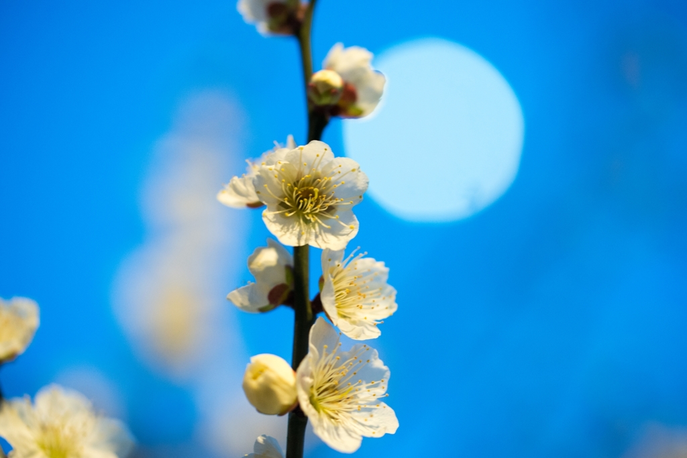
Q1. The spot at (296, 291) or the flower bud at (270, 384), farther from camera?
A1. spot at (296, 291)

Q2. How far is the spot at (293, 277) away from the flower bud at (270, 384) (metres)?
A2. 0.031

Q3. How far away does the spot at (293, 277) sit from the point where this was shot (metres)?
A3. 0.153

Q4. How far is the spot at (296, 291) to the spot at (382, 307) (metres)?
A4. 0.027

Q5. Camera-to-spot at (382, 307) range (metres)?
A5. 0.167

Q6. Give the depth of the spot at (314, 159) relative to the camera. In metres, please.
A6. 0.159

